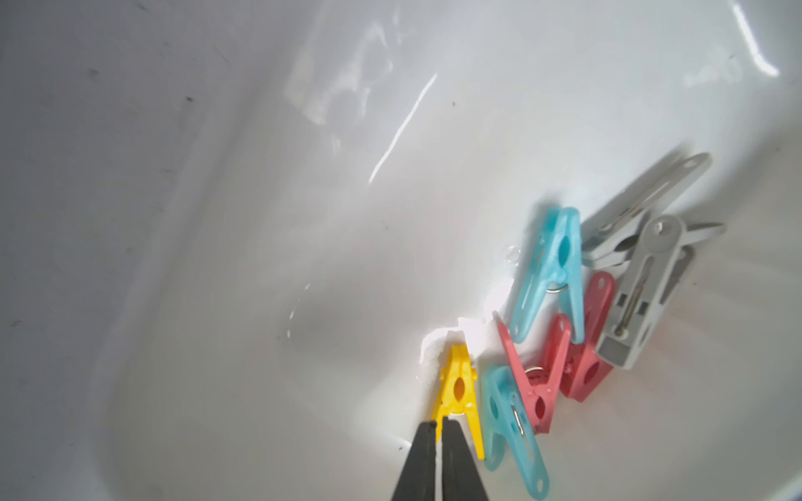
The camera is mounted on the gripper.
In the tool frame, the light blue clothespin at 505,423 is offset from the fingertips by 40 millimeters to the right, 33 millimeters down and 23 millimeters forward.
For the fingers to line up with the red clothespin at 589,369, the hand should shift 82 millimeters to the right.
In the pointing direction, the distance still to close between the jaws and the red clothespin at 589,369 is 37 millimeters.
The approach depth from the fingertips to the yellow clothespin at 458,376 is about 33 millimeters.
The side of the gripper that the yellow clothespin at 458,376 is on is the right.
